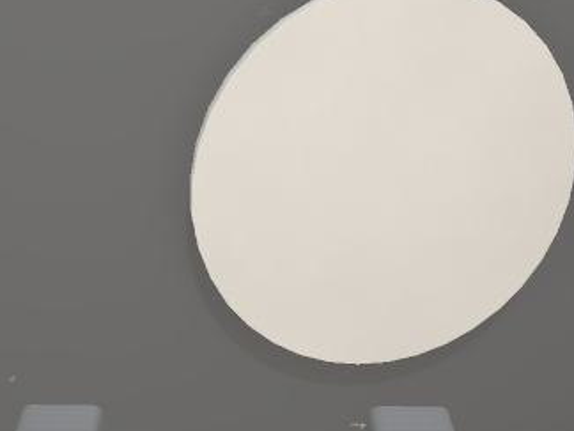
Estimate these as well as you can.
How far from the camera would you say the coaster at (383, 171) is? 15.4 cm.
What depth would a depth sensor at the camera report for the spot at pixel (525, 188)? 16.4 cm.
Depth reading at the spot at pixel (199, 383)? 16.7 cm.
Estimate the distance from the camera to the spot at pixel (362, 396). 18.0 cm.
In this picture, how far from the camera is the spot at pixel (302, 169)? 15.0 cm.
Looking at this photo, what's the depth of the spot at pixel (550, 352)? 18.8 cm.
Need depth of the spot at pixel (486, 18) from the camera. 14.7 cm.
